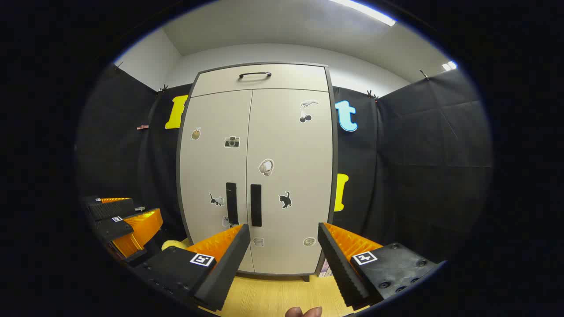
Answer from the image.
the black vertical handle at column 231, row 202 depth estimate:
36.1cm
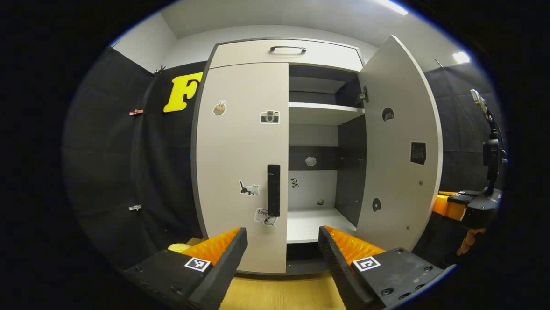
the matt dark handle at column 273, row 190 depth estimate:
35.0cm
